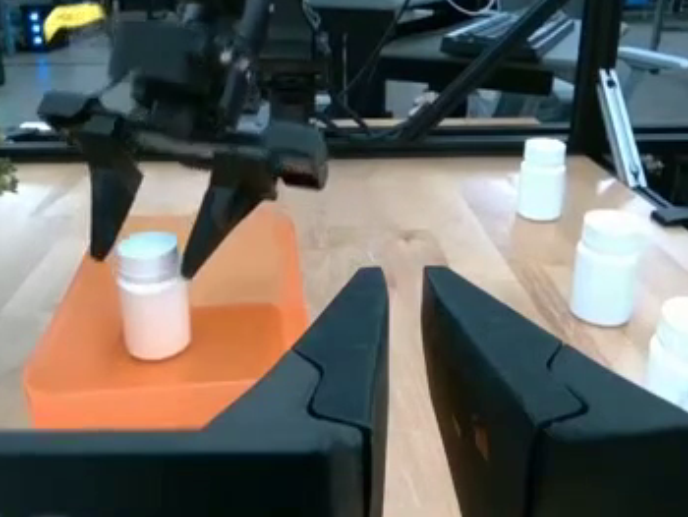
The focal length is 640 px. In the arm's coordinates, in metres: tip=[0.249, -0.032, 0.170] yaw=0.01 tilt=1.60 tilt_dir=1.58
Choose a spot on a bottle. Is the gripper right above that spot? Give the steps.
Bottle: pixel (152, 286)
Going straight down, the gripper lands: below the picture
Offset right in the picture ≈ -0.120 m
Offset up in the picture ≈ 0.238 m
Picture right, in the arm's axes = (cos(yaw), sin(yaw)) = (cos(0.01), sin(0.01)) = (1.000, 0.010)
Picture up, in the arm's axes = (-sin(yaw), cos(yaw)) = (-0.010, 1.000)
Move = offset right × picture right + offset up × picture up = -0.120 × (1.000, 0.010) + 0.238 × (-0.010, 1.000) = (-0.122, 0.237) m
New position = tip + move = (0.249, -0.032) + (-0.122, 0.237) = (0.127, 0.205) m
Distance to move = √((-0.122)² + 0.237²) = 0.267 m
Lined up (within 0.02 m)? 0.267 ≥ 0.02, so no
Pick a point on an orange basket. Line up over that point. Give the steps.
Orange basket: pixel (109, 394)
Going straight down, the gripper lands: below the picture
Offset right in the picture ≈ -0.110 m
Offset up in the picture ≈ 0.135 m
Picture right, in the arm's axes = (cos(yaw), sin(yaw)) = (cos(0.01), sin(0.01)) = (1.000, 0.010)
Picture up, in the arm's axes = (-sin(yaw), cos(yaw)) = (-0.010, 1.000)
Move = offset right × picture right + offset up × picture up = -0.110 × (1.000, 0.010) + 0.135 × (-0.010, 1.000) = (-0.111, 0.134) m
New position = tip + move = (0.249, -0.032) + (-0.111, 0.134) = (0.138, 0.102) m
Distance to move = √((-0.111)² + 0.134²) = 0.174 m
Lined up already (within 0.02 m)? 0.174 ≥ 0.02, so no
